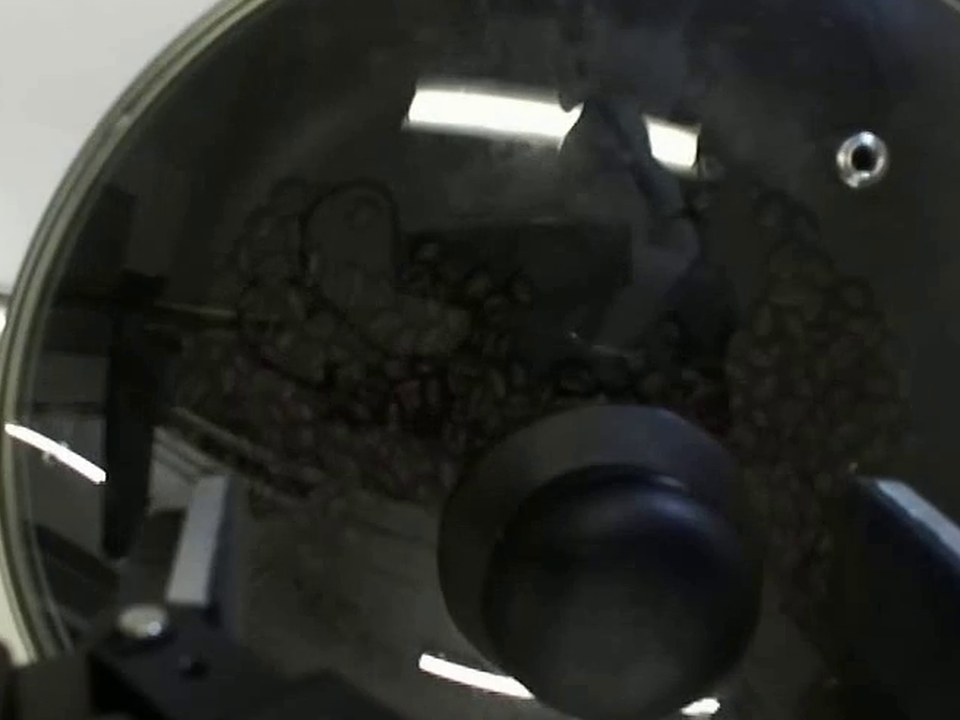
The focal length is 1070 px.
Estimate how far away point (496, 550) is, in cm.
19.0
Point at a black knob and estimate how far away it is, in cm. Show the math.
Pixel: (600, 555)
Opposite edges: (447, 604), (749, 530)
Span in pixels = sqrt((749 - 447)^2 + (604 - 530)^2) = 311 px
Real span: about 5.5 cm
Distance = focal length * real span / span in pixels = 1070 * 5.5 / 311 = 18.9 cm
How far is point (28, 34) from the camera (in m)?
0.318
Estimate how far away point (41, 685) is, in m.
0.113
